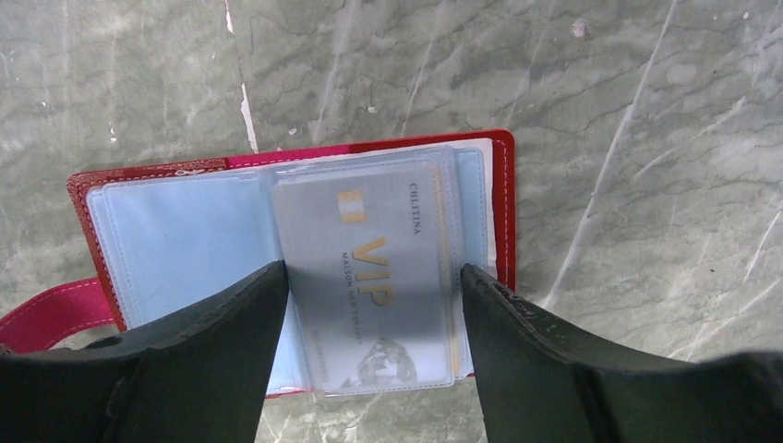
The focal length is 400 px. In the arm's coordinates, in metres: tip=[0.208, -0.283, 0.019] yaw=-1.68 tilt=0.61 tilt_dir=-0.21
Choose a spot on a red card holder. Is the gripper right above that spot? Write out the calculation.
Red card holder: at (77, 306)
Going straight down, the gripper lands at: (374, 270)
Offset right in the image ≈ -0.116 m
Offset up in the image ≈ -0.018 m
Image right, in the arm's axes = (cos(yaw), sin(yaw)) = (cos(-1.68), sin(-1.68)) = (-0.109, -0.994)
Image up, in the arm's axes = (-sin(yaw), cos(yaw)) = (0.994, -0.109)
Move = offset right × image right + offset up × image up = -0.116 × (-0.109, -0.994) + (-0.018) × (0.994, -0.109) = (-0.005, 0.117) m
New position = tip + move = (0.208, -0.283) + (-0.005, 0.117) = (0.203, -0.166) m
Distance to move = √((-0.005)² + 0.117²) = 0.117 m
Lined up (within 0.02 m)? 0.117 ≥ 0.02, so no
